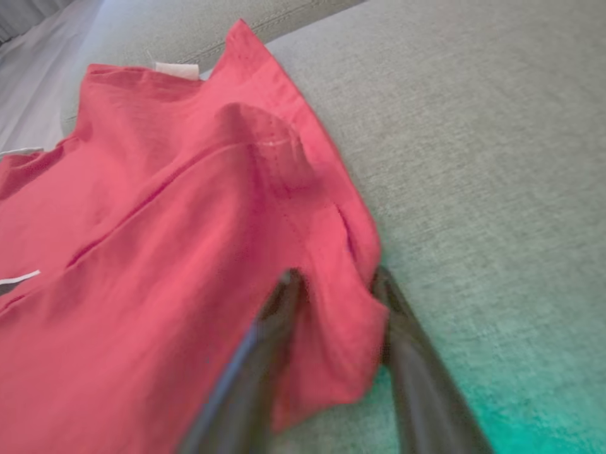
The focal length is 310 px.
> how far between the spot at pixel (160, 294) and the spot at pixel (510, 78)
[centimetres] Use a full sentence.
Measured point to point, the spot at pixel (160, 294) and the spot at pixel (510, 78) are 16.2 cm apart.
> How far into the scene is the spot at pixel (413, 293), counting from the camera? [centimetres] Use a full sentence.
Along the camera's viewing axis, the spot at pixel (413, 293) is 8.9 cm out.
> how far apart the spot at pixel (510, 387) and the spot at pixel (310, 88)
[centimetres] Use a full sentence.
The spot at pixel (510, 387) and the spot at pixel (310, 88) sit about 15.8 cm from each other.
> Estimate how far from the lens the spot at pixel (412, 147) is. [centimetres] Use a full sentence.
The camera is separated from the spot at pixel (412, 147) by 12.1 cm.
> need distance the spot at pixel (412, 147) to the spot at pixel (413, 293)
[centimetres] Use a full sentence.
Measured point to point, the spot at pixel (412, 147) and the spot at pixel (413, 293) are 6.1 cm apart.
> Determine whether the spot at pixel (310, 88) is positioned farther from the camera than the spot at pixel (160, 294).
yes
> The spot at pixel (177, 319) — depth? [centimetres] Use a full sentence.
The spot at pixel (177, 319) is at a depth of 9.9 cm.
